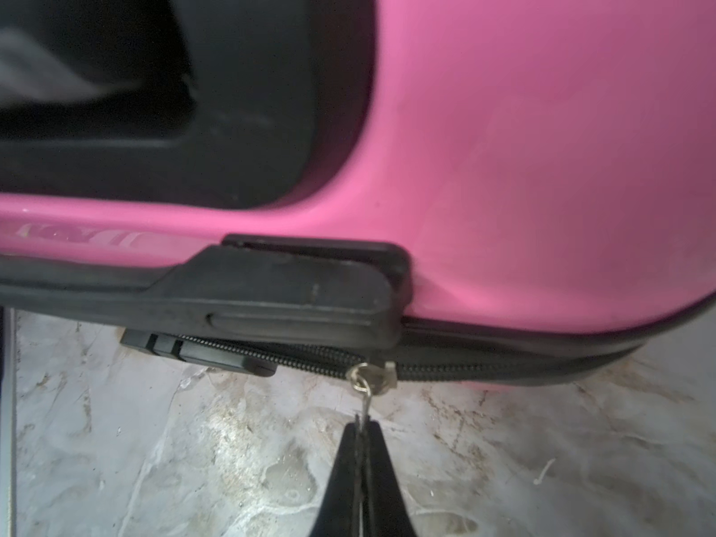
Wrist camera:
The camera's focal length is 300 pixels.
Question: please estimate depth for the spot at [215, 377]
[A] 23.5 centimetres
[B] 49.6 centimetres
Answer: [A] 23.5 centimetres

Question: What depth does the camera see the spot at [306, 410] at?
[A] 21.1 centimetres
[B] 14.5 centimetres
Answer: [A] 21.1 centimetres

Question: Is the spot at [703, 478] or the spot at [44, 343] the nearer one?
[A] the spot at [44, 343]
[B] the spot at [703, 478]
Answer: [B] the spot at [703, 478]

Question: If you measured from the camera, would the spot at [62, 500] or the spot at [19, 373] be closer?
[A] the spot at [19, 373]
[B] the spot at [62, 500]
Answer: [B] the spot at [62, 500]

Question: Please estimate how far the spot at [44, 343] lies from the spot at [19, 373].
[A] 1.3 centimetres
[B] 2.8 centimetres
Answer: [B] 2.8 centimetres

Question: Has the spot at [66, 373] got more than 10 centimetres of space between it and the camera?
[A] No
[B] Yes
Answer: [B] Yes

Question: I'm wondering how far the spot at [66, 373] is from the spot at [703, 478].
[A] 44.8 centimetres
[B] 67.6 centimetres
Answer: [A] 44.8 centimetres

